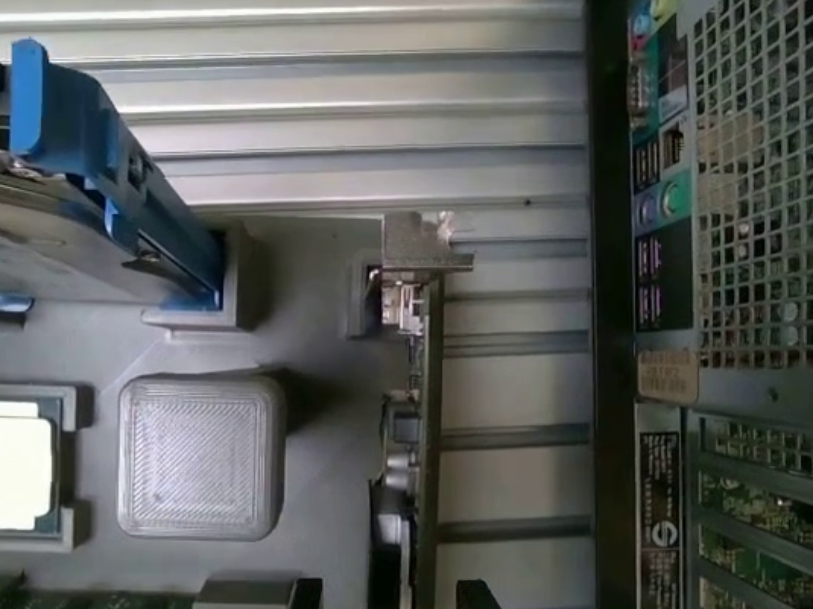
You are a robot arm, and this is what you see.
The grey ribbed block width?
a: 0.013 metres
b: 0.028 metres
c: 0.128 metres
d: 0.060 metres
=> b
The grey ribbed block is how far from the camera?
a: 0.034 metres
b: 0.179 metres
c: 0.103 metres
d: 0.059 metres
=> c
Which is nearer to us in this shot, the gpu or the square processor chip?
a: the gpu
b: the square processor chip
=> a
